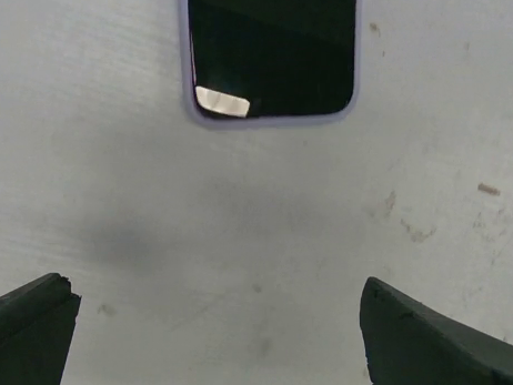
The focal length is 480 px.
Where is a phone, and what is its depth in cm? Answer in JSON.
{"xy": [269, 9], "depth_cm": 19.6}
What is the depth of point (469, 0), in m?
0.21
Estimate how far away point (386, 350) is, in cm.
12.1
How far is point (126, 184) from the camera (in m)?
0.21
